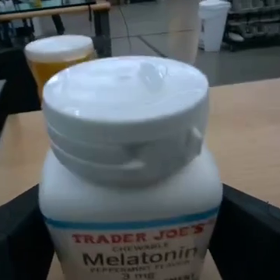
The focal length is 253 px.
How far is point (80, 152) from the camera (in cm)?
6.2
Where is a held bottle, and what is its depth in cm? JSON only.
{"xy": [131, 179], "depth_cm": 6.3}
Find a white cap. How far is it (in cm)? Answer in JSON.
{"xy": [127, 155], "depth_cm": 6.0}
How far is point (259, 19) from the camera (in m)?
3.21
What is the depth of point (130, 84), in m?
0.07
